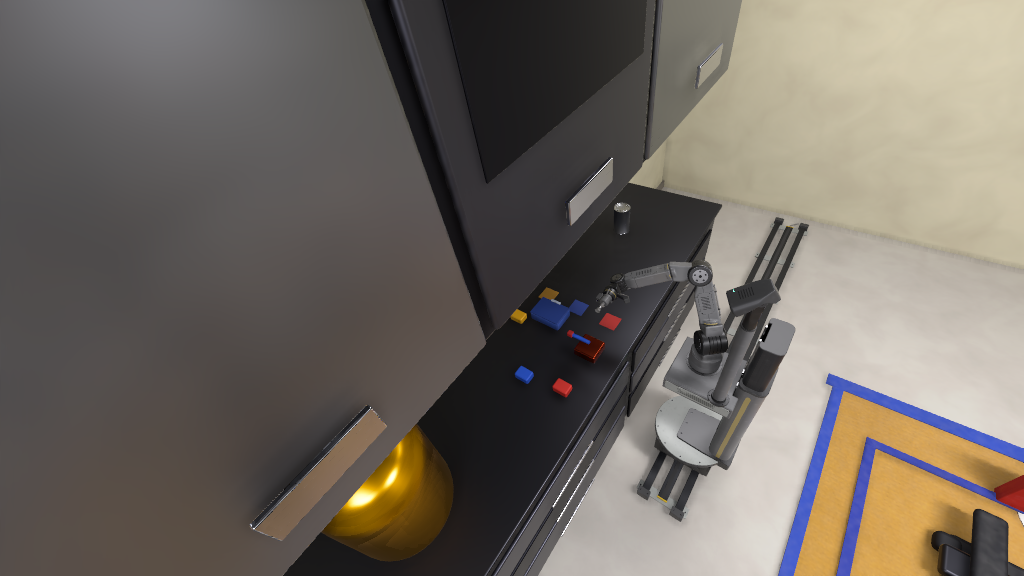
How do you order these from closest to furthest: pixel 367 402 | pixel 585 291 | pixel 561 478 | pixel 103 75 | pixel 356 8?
1. pixel 103 75
2. pixel 356 8
3. pixel 367 402
4. pixel 561 478
5. pixel 585 291

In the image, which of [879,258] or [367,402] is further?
[879,258]

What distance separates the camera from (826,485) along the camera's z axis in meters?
2.33

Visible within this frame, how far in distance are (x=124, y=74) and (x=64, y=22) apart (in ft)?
0.15

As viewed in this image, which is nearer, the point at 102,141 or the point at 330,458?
the point at 102,141

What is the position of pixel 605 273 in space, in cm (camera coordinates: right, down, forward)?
(56.4, -8.7, 244.5)

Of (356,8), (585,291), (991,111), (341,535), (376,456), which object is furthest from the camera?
(991,111)

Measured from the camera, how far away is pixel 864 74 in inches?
113.99

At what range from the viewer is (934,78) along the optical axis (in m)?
2.70

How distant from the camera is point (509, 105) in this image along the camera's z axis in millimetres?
782

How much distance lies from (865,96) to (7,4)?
4.16 m

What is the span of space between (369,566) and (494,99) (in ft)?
5.73

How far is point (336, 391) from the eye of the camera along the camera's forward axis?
703 mm

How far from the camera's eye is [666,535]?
2.29 meters

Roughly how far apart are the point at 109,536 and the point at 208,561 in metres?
0.17

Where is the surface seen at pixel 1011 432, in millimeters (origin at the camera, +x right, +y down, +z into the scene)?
(2911, 842, 2363)

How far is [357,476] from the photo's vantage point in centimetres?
82.7

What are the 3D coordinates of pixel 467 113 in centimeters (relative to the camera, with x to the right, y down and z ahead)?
(-7.8, -30.8, 71.5)

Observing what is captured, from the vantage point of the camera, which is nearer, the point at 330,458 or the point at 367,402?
the point at 330,458

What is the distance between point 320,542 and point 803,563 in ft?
7.80

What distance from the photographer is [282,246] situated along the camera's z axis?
21.22 inches

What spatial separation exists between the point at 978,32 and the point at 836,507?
9.720 ft

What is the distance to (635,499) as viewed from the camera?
8.016ft
